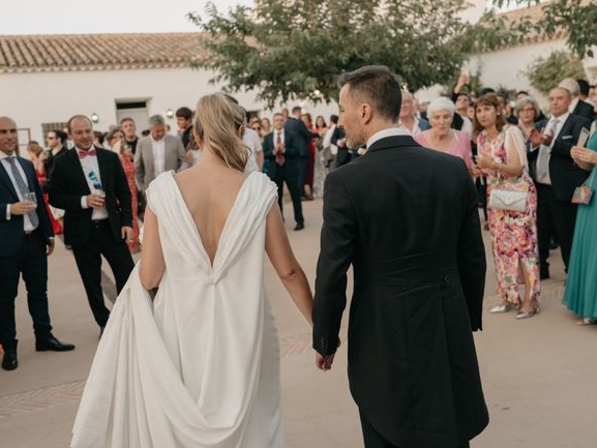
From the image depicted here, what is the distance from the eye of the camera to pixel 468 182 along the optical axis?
2.81 m

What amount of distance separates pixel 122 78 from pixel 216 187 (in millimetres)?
25396

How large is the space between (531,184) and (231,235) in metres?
4.03

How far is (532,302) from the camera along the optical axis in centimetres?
647

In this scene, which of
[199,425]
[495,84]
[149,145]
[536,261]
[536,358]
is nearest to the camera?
[199,425]

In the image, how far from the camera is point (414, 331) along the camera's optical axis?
107 inches

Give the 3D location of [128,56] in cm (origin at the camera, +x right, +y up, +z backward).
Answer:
(-649, 641, -2741)

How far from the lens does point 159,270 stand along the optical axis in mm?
3345

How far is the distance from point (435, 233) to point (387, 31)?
1489 cm

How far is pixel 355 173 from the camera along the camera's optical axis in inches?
104

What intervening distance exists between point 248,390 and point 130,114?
25.9 meters

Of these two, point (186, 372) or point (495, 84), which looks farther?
point (495, 84)

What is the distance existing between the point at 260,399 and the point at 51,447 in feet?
5.88

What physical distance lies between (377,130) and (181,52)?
27135 millimetres

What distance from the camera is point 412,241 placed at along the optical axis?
8.79ft

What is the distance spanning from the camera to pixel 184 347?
3282mm

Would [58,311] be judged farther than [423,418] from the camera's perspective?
Yes

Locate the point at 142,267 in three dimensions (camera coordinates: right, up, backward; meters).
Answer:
(-0.74, -0.20, -3.38)

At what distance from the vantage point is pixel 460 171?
2780mm

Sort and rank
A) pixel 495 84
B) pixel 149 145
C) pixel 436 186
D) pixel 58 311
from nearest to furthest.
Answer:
pixel 436 186
pixel 58 311
pixel 149 145
pixel 495 84

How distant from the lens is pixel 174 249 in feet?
10.6

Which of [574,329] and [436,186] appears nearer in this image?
[436,186]

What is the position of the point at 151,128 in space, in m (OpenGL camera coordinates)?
(-2.01, 1.30, -9.80)
